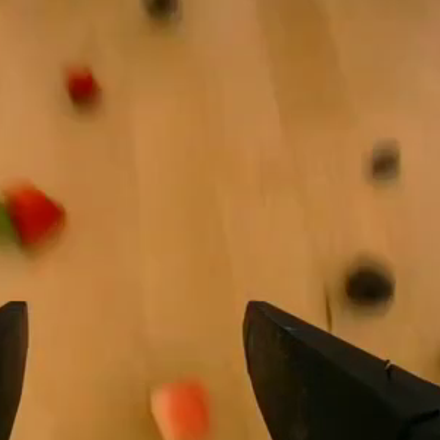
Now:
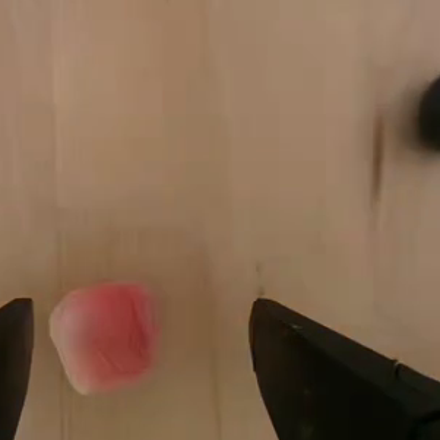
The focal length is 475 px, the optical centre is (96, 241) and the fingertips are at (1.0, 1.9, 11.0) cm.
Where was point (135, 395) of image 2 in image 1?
out of view
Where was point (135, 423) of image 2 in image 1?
out of view
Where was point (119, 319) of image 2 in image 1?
[191, 402]
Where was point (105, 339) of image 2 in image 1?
[184, 414]
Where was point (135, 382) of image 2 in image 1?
out of view
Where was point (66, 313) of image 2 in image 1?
[160, 397]
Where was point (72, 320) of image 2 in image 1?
[164, 401]
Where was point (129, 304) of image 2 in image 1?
[194, 390]
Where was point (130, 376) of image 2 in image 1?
[198, 437]
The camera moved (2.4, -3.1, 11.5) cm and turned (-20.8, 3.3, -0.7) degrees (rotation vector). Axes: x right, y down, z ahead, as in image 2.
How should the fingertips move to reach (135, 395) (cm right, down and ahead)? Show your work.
Same point in image 1: out of view, so can't triangulate
Depth ≈ 14.3 cm
Right of the camera = (x - centre x) * depth / focal length = (135 - 96) * 14.3 / 475 = 1.2 cm
Down from the camera = (y - centre y) * depth / focal length = (395 - 241) * 14.3 / 475 = 4.6 cm
Offset = (right, down, depth) - fingertips = (1.2, 4.6, 14.3) - (1.0, 1.9, 11.0) = (0.2, 2.7, 3.3) cm
Would the fingertips close on that exact spot? no
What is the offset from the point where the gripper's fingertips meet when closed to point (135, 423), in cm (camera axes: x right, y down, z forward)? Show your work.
Same point in image 1: out of view, so can't triangulate
Depth ≈ 14.3 cm
Right of the camera = (x - centre x) * depth / focal length = (135 - 96) * 14.3 / 475 = 1.2 cm
Down from the camera = (y - centre y) * depth / focal length = (423 - 241) * 14.3 / 475 = 5.5 cm
Offset = (right, down, depth) - fingertips = (1.2, 5.5, 14.3) - (1.0, 1.9, 11.0) = (0.2, 3.6, 3.3) cm
Would the fingertips close on that exact spot? no
